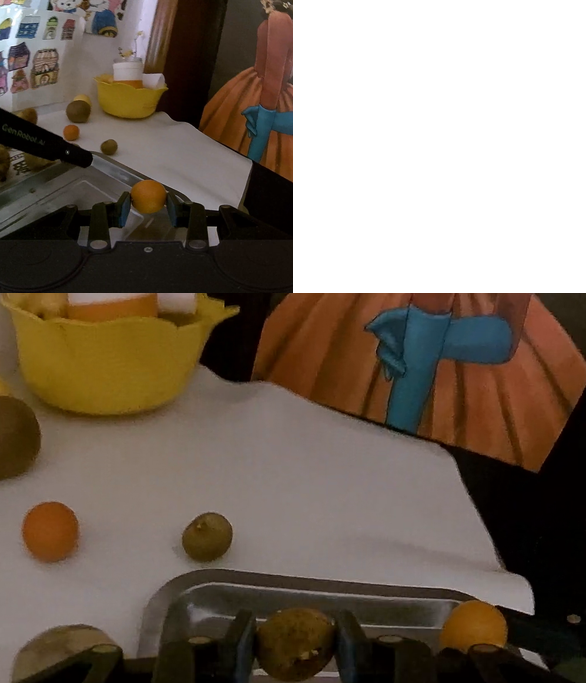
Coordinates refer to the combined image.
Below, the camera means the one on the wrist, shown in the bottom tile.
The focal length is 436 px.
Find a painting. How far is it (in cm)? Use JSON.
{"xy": [437, 333], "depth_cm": 63.3}
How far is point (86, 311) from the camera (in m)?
0.291
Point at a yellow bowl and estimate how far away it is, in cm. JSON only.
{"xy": [108, 368], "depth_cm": 29.1}
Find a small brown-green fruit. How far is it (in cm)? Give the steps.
Position in the image: (295, 649)
Edges: (296, 607), (296, 682)
Size in the image = 682 − 607 = 75 px
Real size ≈ 2.3 cm
Distance = focal length × real size / size in the image = 436 × 2.3 / 75 = 13.4 cm
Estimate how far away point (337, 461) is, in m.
0.387
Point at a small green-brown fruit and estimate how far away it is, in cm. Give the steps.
Position in the image: (207, 538)
Edges: (188, 557), (227, 519)
Size in the image = √((227 − 188)² + (557 − 519)²) = 54 px
Real size ≈ 3.1 cm
Distance = focal length × real size / size in the image = 436 × 3.1 / 54 = 25.0 cm
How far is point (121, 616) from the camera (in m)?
0.201
